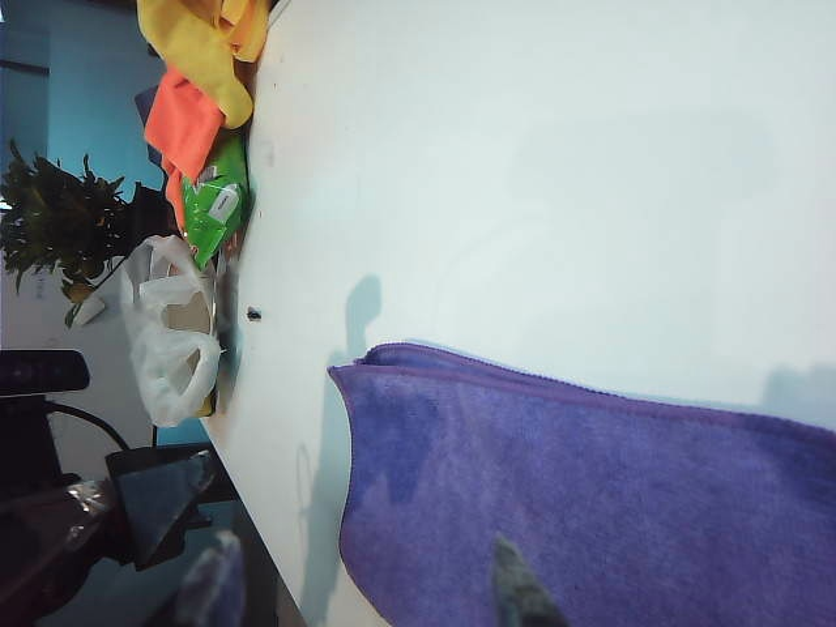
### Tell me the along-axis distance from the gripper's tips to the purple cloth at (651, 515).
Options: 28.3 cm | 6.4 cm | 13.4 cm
6.4 cm

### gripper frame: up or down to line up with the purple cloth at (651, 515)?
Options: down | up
down

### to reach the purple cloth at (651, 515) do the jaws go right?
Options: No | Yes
Yes

